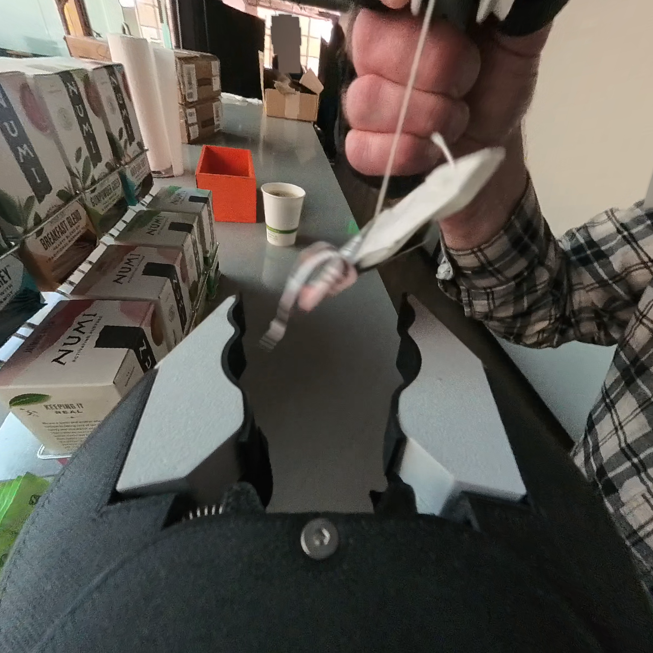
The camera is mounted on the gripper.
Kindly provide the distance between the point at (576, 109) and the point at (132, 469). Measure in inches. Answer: I get 98.6 in.
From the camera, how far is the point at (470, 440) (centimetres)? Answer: I'd estimate 6.9 cm.
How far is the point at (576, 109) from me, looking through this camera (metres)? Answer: About 1.707 m.
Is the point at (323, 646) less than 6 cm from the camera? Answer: Yes
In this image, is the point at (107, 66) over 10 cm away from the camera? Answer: Yes
